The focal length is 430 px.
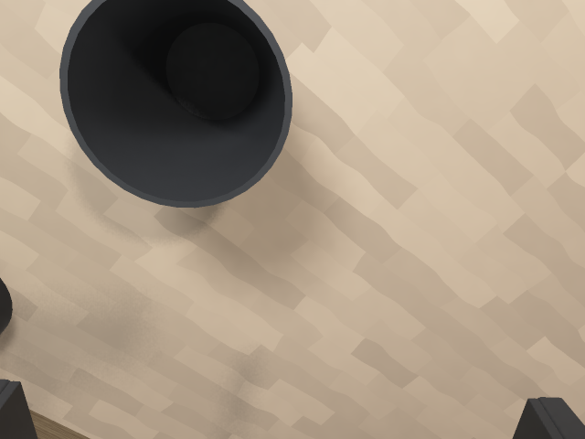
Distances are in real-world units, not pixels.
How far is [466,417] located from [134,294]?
32.3 cm

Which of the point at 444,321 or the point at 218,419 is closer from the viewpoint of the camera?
the point at 444,321

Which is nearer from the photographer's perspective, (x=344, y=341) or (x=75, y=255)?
(x=75, y=255)

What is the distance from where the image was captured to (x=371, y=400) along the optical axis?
39.7 cm

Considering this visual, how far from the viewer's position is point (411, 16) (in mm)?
266

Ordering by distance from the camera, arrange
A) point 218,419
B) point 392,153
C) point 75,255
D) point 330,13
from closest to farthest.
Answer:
point 330,13
point 392,153
point 75,255
point 218,419

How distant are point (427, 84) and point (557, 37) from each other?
84mm

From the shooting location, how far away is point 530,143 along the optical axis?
302 millimetres

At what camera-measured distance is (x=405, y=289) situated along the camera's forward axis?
348 mm

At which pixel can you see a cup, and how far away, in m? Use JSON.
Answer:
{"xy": [176, 97], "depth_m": 0.276}

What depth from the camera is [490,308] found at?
359mm

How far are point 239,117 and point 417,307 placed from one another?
20.9 centimetres

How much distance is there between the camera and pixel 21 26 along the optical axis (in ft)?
0.852

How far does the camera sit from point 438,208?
1.049 ft

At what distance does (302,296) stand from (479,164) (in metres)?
0.165

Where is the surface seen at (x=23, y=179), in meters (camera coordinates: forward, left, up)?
(0.299, 0.185, 0.027)

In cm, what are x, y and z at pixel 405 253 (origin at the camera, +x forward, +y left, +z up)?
(33.5, -8.7, -2.6)

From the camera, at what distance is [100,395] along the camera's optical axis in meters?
0.382
